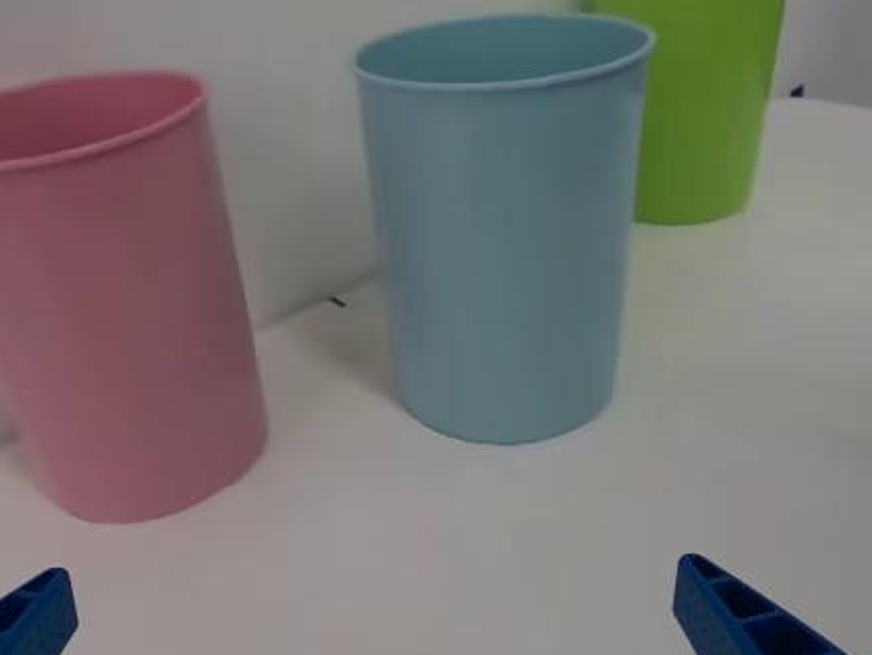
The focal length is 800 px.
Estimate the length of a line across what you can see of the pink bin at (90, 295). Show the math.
Physical size ≈ 26.9 cm
Edges: (41, 84), (128, 522)
Apparent size = √((128 - 41)² + (522 - 84)²) = 447 px
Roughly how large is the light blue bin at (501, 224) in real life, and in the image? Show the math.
Physical size ≈ 26.8 cm
Edges: (504, 17), (504, 443)
Apparent size = 443 - 17 = 426 px
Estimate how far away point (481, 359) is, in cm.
46.7
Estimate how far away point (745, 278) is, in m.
0.64
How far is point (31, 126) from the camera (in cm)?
48.1
